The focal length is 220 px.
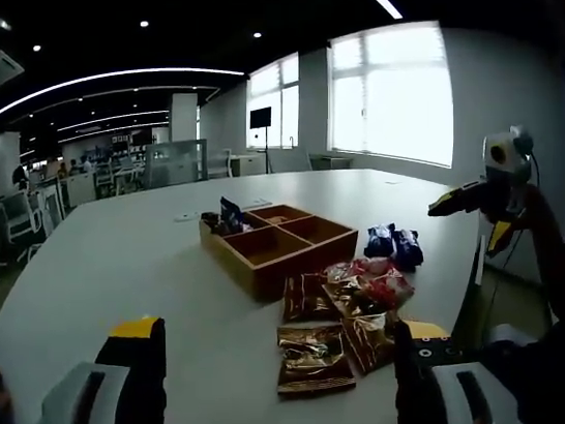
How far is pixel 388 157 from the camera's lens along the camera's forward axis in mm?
2271

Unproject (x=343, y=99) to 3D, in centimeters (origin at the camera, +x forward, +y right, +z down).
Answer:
(261.6, 83.4, -154.5)

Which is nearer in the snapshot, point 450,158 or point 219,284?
point 219,284

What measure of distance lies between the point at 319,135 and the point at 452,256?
9.755 ft

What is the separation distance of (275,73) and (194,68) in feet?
5.162

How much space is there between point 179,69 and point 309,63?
7.771ft

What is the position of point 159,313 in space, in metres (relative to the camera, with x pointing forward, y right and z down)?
(0.205, -0.144, 0.119)

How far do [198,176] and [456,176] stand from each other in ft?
7.674

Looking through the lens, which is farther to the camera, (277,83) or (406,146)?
(277,83)

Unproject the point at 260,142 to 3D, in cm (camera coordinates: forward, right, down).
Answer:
(418.3, -43.9, -140.2)

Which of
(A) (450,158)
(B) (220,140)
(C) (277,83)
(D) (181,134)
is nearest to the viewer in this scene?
(A) (450,158)

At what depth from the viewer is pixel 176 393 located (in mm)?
114

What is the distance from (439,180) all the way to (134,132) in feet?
22.688

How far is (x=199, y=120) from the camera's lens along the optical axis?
20.585 ft

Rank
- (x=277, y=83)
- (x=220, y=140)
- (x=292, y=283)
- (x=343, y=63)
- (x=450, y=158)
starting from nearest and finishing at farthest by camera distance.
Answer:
(x=292, y=283), (x=450, y=158), (x=343, y=63), (x=277, y=83), (x=220, y=140)

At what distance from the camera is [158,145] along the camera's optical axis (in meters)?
1.246

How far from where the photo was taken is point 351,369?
0.147 m

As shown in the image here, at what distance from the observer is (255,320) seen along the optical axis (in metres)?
0.214

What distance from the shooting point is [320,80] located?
9.078 feet

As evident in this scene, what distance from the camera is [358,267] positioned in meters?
0.310

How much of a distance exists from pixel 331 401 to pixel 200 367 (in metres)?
0.117

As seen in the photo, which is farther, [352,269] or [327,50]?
[327,50]

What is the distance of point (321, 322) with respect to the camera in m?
0.212
